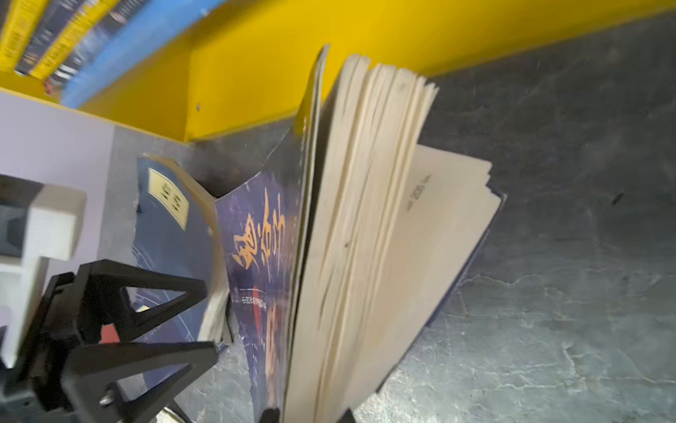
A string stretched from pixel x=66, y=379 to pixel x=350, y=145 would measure 18.5 centimeters.
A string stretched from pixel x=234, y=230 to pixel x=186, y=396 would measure 29.9 centimeters.
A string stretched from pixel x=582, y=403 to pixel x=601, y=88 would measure 14.8 centimeters.
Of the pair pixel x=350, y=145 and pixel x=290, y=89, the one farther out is pixel x=290, y=89.
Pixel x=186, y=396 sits 38.2 centimeters from the camera.
